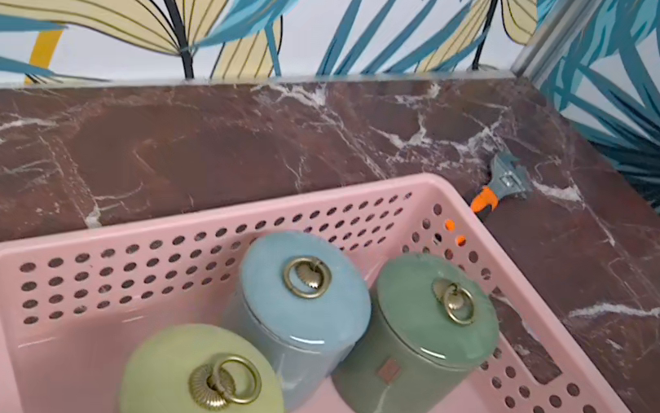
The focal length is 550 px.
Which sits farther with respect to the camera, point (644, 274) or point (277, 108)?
point (644, 274)

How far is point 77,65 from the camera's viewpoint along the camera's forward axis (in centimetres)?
50.8

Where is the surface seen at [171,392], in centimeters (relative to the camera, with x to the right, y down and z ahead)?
(-7.2, 7.8, 23.1)

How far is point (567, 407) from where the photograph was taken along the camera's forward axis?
14.90 inches

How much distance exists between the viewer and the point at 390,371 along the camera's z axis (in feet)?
1.105

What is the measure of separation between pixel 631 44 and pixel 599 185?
200 millimetres

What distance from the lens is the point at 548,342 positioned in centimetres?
38.6

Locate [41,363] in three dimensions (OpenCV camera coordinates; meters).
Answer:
(-0.176, 0.089, 0.300)

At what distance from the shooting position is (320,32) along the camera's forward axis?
25.72 inches

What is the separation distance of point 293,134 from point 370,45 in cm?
20.2

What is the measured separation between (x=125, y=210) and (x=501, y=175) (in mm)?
404

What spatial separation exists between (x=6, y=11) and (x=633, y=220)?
683 millimetres

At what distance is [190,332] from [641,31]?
29.53 inches

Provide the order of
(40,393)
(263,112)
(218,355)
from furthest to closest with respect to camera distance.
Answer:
(263,112)
(40,393)
(218,355)

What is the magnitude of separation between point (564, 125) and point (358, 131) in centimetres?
32.8

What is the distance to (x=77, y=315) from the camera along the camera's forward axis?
31.7 cm

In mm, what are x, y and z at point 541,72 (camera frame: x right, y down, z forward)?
(292, -173, 892)

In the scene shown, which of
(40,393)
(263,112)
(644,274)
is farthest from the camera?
(644,274)

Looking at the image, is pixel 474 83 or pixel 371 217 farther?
pixel 474 83

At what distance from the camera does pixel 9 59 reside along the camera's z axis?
46.6 cm

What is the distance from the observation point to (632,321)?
0.573 meters

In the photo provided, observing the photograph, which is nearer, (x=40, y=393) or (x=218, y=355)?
(x=218, y=355)

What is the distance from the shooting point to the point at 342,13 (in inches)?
25.78
